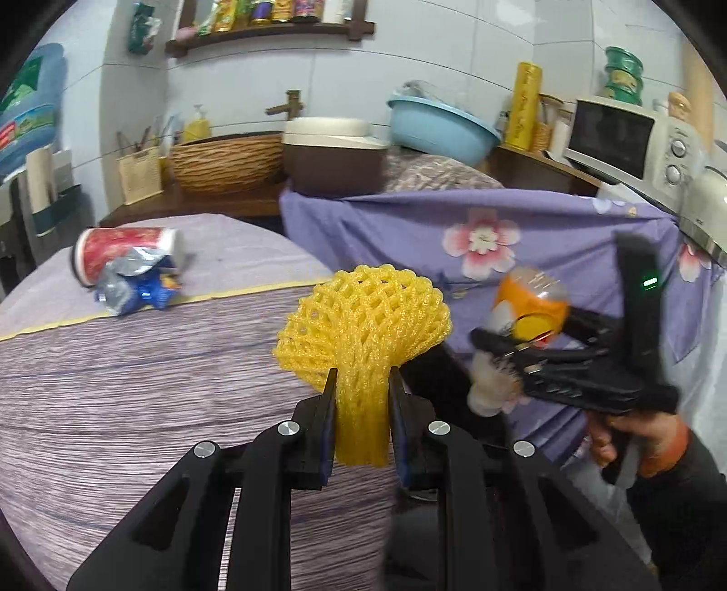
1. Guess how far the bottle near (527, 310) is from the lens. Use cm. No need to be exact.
16 centimetres
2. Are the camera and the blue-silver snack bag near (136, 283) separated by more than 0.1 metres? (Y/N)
Y
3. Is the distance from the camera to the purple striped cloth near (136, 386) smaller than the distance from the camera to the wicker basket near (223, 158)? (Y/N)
Y
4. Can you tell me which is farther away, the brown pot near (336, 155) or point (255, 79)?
point (255, 79)
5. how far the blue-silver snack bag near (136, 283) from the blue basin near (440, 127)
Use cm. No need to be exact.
71 centimetres
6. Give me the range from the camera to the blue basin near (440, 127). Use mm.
580 millimetres
